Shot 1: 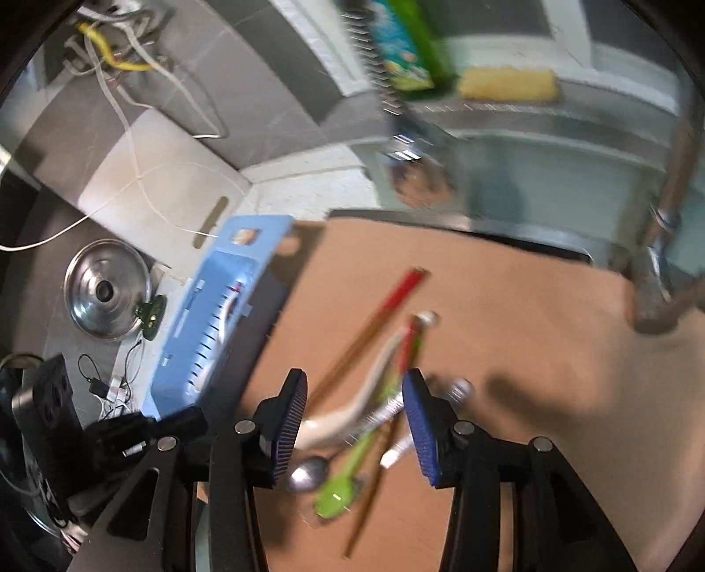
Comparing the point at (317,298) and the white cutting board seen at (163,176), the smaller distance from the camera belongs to the point at (317,298).
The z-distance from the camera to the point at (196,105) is 359 mm.
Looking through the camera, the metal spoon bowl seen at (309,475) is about 199 mm away.
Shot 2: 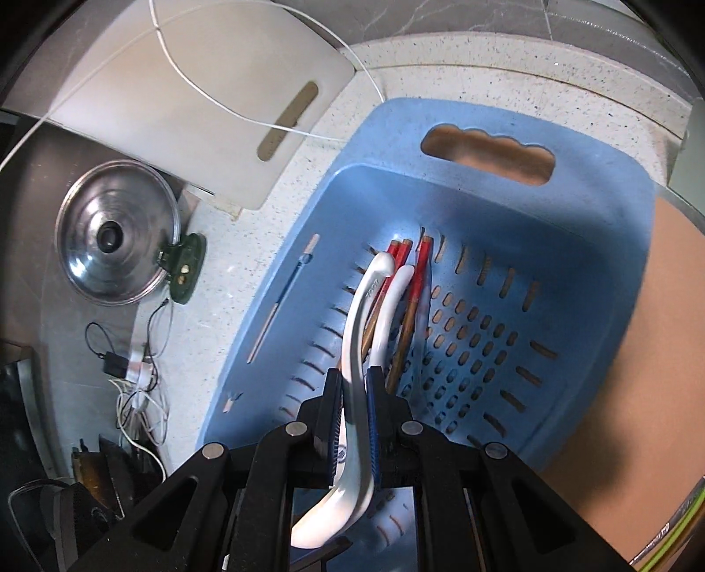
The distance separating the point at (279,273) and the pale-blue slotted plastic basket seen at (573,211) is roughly 162 mm.
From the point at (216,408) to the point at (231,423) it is 25 mm.
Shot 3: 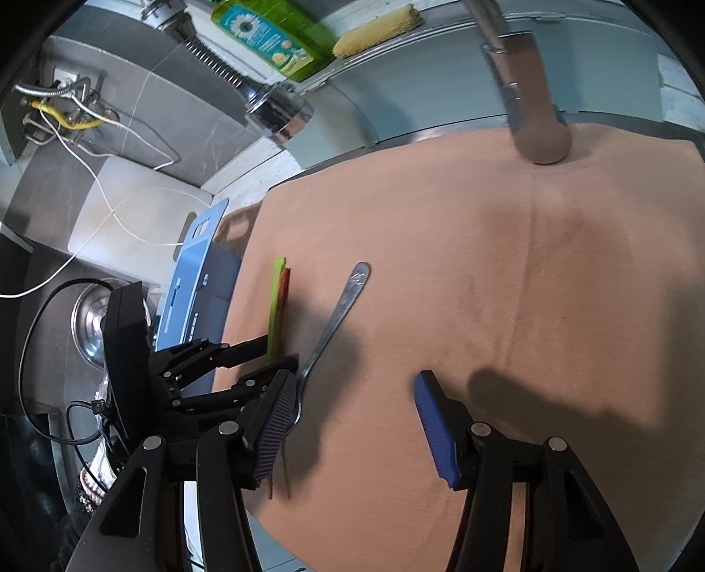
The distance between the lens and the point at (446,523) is 117 mm.
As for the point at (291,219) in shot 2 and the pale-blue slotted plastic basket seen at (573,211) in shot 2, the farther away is the point at (291,219) in shot 2.
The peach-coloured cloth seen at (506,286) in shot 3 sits 139 mm from the camera.
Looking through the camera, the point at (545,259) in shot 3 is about 127 mm away.
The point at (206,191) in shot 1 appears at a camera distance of 516 mm.
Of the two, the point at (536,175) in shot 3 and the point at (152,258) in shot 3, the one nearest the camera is the point at (536,175) in shot 3.
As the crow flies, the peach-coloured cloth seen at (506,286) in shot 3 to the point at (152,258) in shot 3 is 712 mm.
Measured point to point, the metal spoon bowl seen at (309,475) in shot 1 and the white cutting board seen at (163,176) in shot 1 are 615 mm apart.
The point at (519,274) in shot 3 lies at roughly 136 mm from the camera.
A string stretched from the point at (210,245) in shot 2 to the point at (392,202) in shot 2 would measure 351 mm.
